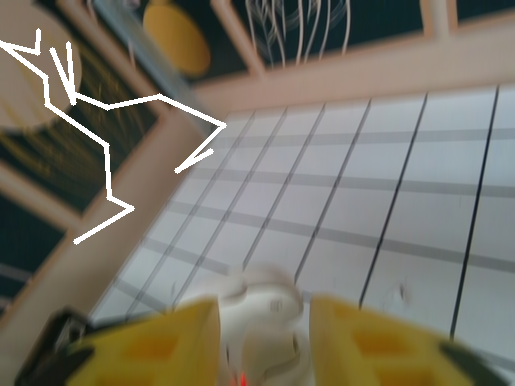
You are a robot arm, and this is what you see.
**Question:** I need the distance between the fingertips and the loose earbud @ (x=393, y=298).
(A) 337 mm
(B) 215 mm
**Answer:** (A)

